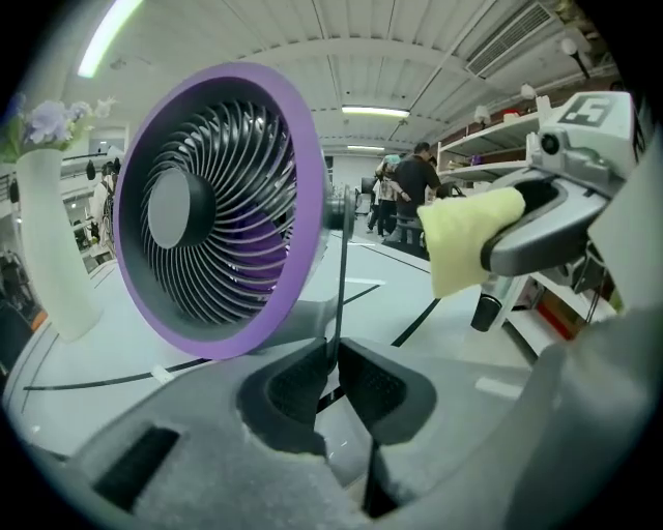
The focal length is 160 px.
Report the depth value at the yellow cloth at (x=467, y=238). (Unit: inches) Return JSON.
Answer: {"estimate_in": 2.8}
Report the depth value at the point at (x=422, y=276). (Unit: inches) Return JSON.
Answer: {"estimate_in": 9.5}
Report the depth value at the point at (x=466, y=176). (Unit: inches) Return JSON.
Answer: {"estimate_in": 69.5}
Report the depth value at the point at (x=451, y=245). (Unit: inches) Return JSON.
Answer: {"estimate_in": 3.0}
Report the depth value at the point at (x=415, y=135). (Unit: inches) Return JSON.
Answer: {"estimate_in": 134.2}
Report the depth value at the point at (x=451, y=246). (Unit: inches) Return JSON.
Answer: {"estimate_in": 3.1}
